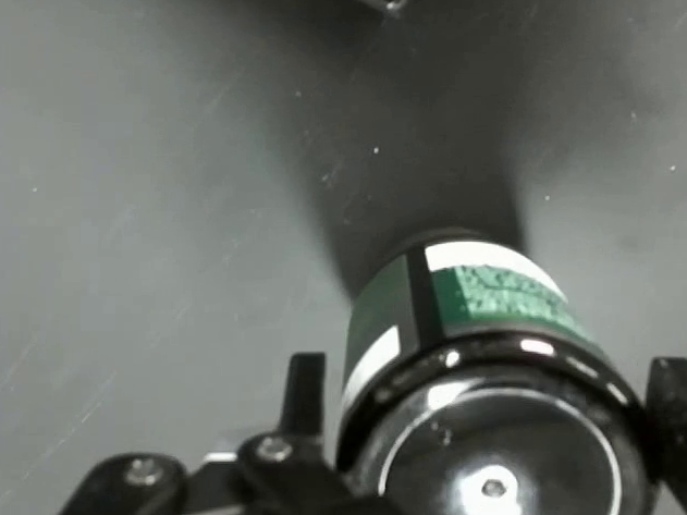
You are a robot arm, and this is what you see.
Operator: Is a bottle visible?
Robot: Yes.
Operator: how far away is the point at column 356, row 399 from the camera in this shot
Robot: It's 153 mm away.
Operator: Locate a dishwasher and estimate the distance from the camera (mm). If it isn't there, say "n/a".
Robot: n/a
